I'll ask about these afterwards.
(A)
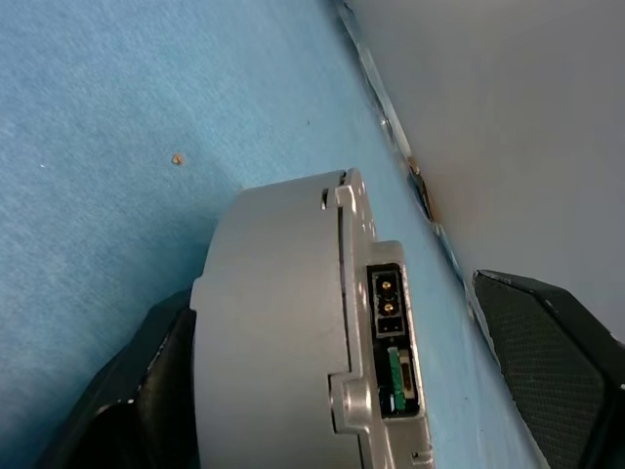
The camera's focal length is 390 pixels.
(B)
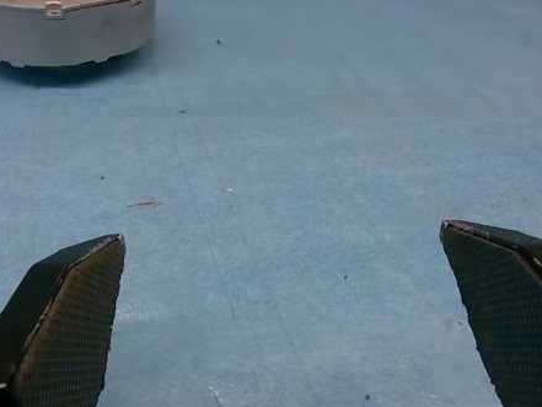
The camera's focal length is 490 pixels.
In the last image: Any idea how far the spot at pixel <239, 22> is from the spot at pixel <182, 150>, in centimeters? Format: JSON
{"value_cm": 13.7}
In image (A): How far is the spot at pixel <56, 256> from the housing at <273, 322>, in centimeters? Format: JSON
{"value_cm": 5.8}
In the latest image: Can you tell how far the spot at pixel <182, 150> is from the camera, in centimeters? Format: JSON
{"value_cm": 21.0}
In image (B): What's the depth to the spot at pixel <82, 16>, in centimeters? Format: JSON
{"value_cm": 22.2}
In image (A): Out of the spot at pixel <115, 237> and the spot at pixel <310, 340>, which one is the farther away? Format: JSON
{"value": "spot at pixel <115, 237>"}
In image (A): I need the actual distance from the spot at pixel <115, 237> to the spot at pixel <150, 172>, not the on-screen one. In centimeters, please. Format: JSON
{"value_cm": 2.7}
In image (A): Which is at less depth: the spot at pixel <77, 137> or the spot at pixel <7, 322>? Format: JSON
{"value": "spot at pixel <7, 322>"}
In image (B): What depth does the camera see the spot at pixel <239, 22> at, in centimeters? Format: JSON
{"value_cm": 30.8}
